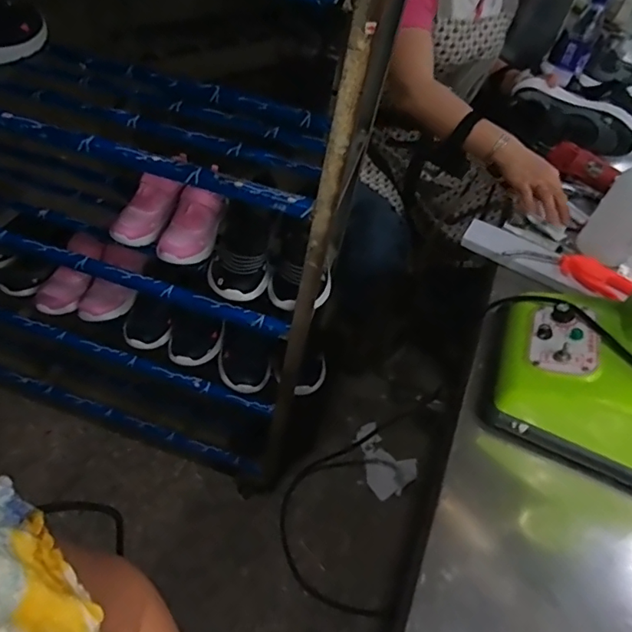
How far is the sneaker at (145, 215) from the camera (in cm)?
89.3
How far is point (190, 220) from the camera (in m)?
0.84
